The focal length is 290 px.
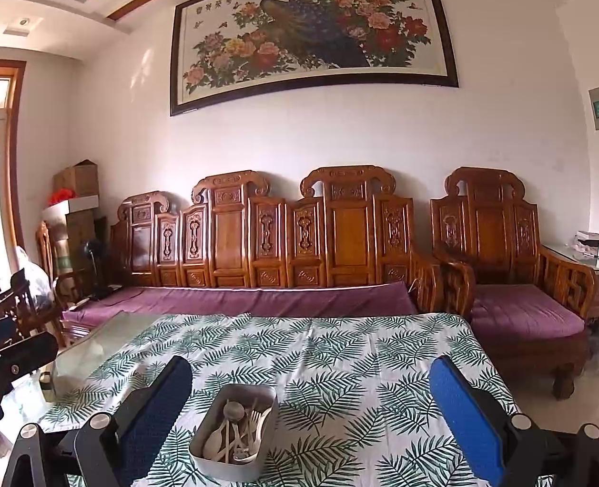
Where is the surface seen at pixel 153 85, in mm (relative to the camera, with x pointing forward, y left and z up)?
(1747, 1072, 1196)

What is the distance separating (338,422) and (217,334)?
1.751 feet

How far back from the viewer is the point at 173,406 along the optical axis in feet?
0.299

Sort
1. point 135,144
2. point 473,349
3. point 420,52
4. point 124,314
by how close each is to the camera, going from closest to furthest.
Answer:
point 473,349 → point 124,314 → point 420,52 → point 135,144

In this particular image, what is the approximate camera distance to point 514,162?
4.447 ft

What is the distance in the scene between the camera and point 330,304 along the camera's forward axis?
1308mm

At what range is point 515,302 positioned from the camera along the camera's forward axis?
1.062 metres

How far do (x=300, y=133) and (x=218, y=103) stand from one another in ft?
1.906

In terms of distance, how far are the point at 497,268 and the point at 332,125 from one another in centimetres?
122.4

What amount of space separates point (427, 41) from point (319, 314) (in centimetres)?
167.2

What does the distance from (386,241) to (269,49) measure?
4.468 ft

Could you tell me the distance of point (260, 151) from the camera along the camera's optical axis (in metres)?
1.687

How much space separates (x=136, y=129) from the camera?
1834 millimetres

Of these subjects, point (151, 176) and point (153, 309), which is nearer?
point (153, 309)

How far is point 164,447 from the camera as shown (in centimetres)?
42.0

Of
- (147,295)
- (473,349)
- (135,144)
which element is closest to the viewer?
(473,349)

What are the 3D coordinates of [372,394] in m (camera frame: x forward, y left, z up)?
(0.555, -0.156, -0.319)

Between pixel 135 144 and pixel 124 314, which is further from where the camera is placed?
pixel 135 144

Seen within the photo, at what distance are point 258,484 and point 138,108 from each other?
2328 millimetres

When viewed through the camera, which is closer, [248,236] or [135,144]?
[248,236]

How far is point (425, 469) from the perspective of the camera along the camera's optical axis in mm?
338

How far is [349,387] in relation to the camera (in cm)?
58.7

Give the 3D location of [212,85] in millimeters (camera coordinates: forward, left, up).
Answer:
(1651, 563, 1037)
